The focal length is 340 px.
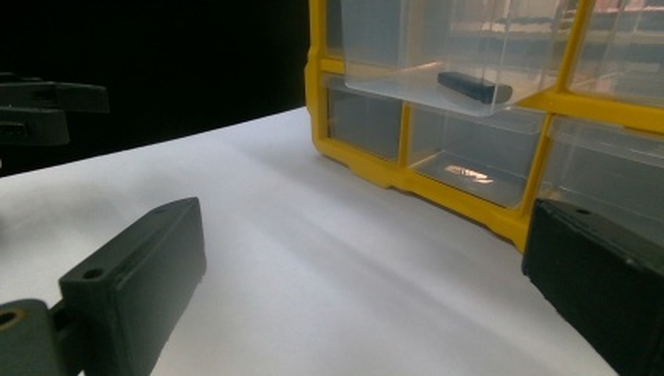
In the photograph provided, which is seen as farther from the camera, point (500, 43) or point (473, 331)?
point (473, 331)

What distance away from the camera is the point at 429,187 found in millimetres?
317

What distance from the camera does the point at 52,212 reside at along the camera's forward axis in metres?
0.328

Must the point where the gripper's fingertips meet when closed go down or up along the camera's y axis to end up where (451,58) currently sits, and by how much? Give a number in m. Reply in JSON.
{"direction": "up", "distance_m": 0.080}

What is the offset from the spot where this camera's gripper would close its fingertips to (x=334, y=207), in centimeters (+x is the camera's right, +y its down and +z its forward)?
(-0.6, 1.3, 21.5)

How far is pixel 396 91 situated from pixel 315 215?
0.142 metres

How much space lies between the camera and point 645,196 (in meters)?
0.203

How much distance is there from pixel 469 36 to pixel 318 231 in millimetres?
185

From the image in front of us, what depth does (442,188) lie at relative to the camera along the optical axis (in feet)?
1.011

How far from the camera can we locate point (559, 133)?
0.721 feet

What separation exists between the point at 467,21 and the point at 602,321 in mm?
165

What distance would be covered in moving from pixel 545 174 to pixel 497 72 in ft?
0.345

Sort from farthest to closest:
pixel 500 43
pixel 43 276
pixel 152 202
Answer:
pixel 152 202, pixel 43 276, pixel 500 43

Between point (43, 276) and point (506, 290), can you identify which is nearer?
point (506, 290)

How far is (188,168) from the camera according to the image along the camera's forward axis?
415 mm

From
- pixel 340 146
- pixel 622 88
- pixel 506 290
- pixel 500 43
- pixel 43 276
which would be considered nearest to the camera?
pixel 500 43

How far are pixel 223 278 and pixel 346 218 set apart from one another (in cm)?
11.8

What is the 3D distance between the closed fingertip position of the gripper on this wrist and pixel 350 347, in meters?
0.119

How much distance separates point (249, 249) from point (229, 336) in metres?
0.081

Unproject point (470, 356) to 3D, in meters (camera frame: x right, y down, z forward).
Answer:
(0.077, 0.093, 0.187)

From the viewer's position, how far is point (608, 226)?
0.074m

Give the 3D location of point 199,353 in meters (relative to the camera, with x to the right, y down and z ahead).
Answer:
(-0.075, 0.095, 0.194)

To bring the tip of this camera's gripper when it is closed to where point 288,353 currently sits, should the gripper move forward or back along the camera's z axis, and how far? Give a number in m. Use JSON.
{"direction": "forward", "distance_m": 0.080}

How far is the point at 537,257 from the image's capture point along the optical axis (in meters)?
0.087

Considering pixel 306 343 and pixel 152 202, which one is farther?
pixel 152 202

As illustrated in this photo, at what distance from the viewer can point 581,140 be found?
21.0 cm

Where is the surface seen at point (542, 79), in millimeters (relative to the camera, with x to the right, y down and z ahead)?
(132, -68, 212)
